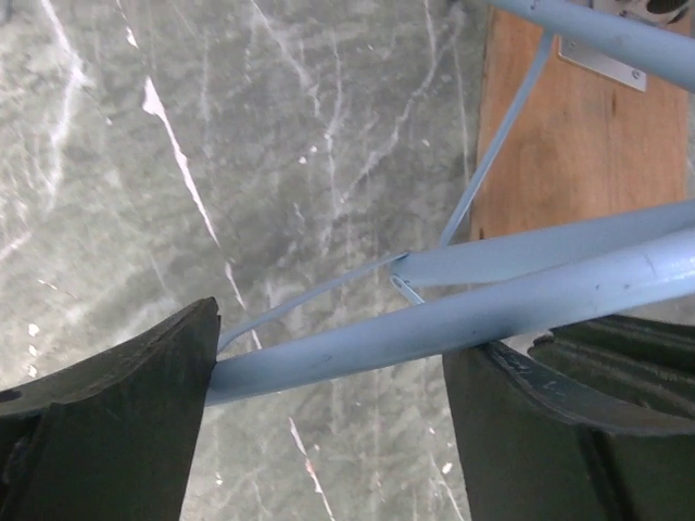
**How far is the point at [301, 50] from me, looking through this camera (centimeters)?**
That's 30.2 centimeters.

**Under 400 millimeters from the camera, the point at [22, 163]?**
yes

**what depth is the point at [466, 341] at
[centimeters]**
It's 11.2 centimeters away.

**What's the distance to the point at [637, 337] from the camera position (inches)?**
I'd estimate 6.2 inches.

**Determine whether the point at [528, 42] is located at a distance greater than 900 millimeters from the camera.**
no

